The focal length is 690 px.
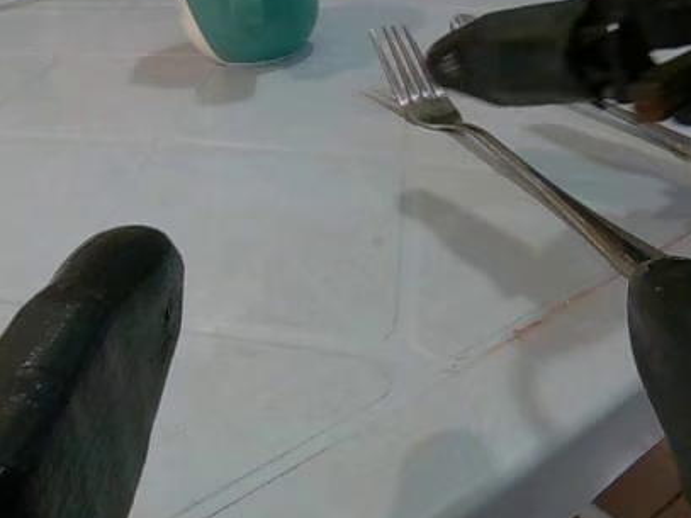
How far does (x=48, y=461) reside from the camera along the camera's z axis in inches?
2.36

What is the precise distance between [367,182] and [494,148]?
5.8 cm

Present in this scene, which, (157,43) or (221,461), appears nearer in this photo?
(221,461)

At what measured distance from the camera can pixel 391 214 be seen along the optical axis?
24.7 centimetres

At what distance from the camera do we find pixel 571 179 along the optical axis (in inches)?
10.17

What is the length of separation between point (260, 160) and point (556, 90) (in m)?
0.131

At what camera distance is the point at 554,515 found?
17.9cm

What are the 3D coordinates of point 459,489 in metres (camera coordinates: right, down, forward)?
(0.025, 0.052, 0.156)

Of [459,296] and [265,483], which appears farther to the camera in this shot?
[459,296]

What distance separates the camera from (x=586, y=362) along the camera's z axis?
18.5 cm

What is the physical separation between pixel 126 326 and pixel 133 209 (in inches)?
7.55

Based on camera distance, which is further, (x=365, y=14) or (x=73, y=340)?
(x=365, y=14)

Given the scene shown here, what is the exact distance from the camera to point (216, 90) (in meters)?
0.352

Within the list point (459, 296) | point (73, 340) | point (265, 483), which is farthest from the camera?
point (459, 296)

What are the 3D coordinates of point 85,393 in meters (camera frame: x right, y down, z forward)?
(-0.025, 0.013, 0.067)

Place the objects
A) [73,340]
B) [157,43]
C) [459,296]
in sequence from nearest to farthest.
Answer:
[73,340]
[459,296]
[157,43]

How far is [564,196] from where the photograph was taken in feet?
0.814

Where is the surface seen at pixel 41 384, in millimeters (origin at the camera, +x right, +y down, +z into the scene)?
(-27, 11, 63)

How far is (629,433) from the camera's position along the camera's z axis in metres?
0.186

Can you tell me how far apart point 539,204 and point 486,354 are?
0.258 feet

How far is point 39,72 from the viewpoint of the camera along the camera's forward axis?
0.396m

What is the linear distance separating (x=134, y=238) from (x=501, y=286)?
143mm
